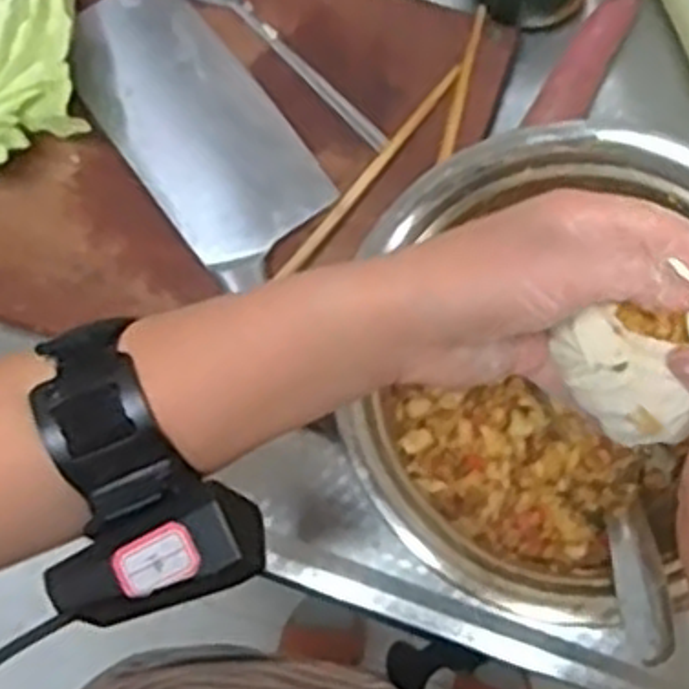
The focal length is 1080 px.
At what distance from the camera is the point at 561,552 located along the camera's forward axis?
565mm

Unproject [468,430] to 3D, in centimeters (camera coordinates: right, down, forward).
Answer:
(6.7, 4.6, 57.0)

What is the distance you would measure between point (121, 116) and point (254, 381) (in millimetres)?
351

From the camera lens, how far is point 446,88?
652 mm

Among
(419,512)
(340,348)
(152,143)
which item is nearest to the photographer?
(340,348)

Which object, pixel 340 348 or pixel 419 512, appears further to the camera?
pixel 419 512

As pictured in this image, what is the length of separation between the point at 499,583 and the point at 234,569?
0.623 feet

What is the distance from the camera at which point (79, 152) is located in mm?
660

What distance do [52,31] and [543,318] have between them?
375 mm

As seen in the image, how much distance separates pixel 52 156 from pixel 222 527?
14.76 inches

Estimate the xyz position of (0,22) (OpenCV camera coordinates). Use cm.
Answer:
(-17.5, -16.5, 58.6)

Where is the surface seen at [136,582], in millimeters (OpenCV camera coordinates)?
(-68, 79, 367)

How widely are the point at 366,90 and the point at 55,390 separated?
35.8cm

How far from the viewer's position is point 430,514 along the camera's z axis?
0.543 m

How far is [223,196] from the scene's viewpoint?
2.134 ft

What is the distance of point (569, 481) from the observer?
58.5 centimetres

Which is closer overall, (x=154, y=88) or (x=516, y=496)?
(x=516, y=496)

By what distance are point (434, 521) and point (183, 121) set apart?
0.292 meters

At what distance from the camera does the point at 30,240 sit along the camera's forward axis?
2.160 ft

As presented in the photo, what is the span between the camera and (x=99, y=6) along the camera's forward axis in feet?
2.272

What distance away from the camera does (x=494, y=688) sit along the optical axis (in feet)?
4.315

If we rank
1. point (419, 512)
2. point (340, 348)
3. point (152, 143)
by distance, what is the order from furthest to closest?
point (152, 143) > point (419, 512) > point (340, 348)

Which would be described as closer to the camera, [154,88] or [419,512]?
[419,512]
